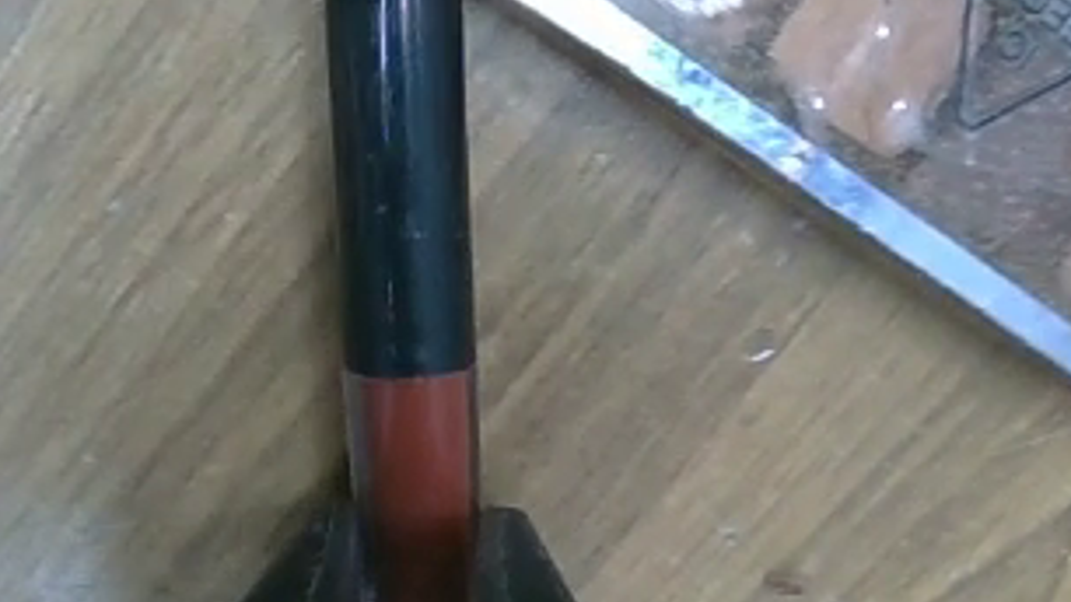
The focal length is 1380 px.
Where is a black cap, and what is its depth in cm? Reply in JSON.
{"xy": [390, 19], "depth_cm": 12.6}
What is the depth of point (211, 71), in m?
0.137
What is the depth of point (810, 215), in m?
0.150
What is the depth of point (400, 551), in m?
0.142
